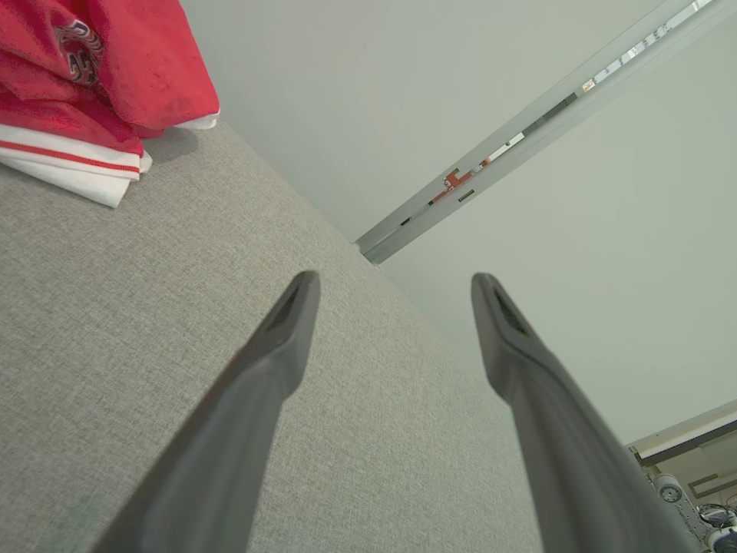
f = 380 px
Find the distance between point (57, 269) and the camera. 18.1 cm
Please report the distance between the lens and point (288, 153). 70.2 cm
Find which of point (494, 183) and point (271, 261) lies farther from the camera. point (494, 183)
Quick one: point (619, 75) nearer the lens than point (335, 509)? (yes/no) no
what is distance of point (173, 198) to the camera 26.3 cm
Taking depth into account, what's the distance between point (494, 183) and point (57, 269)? 67.3 cm
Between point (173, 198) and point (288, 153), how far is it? 47.3 cm
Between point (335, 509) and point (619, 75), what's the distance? 74.7 cm
